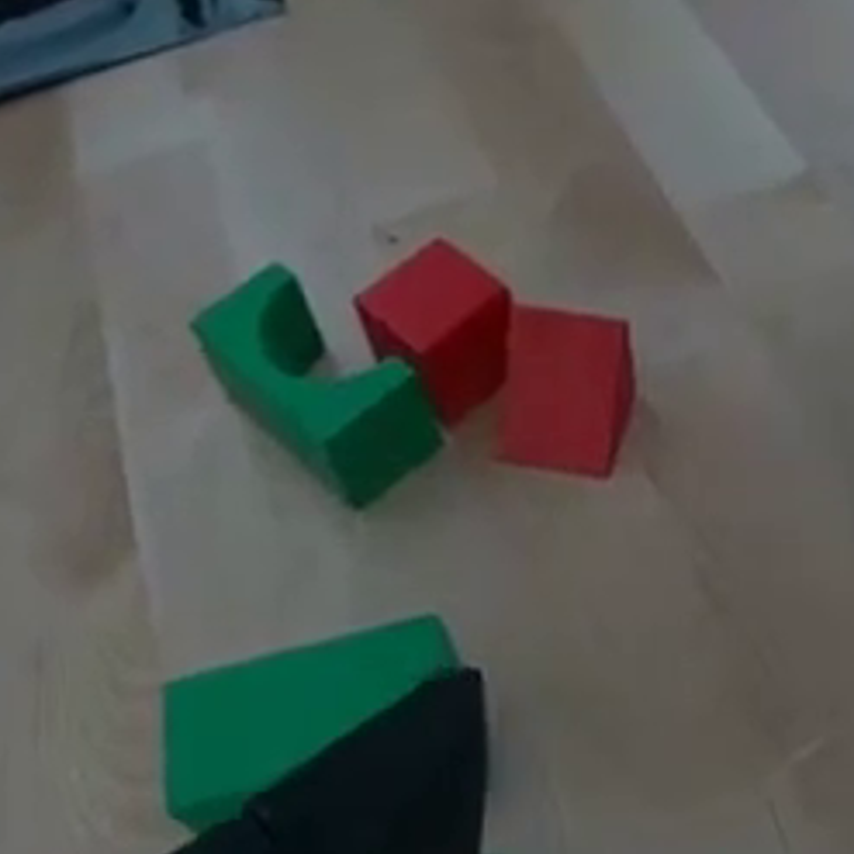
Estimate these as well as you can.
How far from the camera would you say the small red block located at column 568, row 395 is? 28.4 centimeters
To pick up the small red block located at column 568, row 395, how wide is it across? 3.1 centimeters
